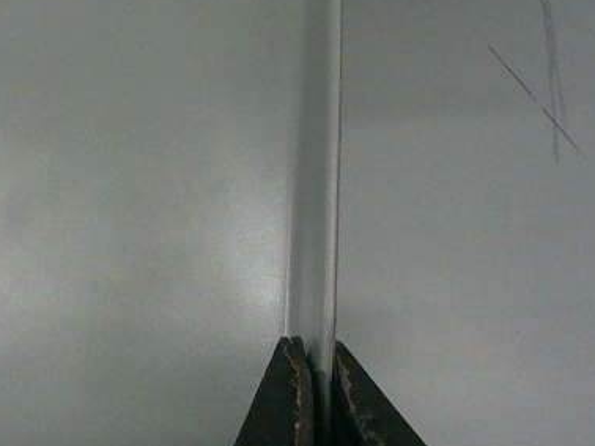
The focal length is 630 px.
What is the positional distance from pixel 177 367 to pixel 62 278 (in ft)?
0.089

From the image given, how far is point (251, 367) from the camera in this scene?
10.8 centimetres

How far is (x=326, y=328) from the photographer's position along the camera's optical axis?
0.321 feet

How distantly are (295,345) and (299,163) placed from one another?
0.038 meters

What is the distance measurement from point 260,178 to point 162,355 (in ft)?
0.119

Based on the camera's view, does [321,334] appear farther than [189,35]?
No

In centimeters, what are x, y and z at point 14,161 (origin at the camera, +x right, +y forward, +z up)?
(-5.6, 12.1, 1.2)

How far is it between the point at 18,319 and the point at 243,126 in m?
0.055

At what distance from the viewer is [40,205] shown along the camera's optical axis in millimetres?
117

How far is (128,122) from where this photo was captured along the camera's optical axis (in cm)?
12.1

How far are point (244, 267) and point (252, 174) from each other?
0.68 inches

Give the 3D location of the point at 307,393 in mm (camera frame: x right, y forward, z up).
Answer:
(1, 84, -23)

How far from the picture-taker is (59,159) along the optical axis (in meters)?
0.120

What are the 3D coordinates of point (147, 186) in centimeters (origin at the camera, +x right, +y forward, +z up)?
(-2.8, 11.6, 0.7)

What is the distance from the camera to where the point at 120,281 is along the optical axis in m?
0.112

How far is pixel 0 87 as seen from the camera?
12.6cm

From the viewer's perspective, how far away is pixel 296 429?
0.253ft

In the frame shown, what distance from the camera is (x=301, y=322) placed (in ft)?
0.361
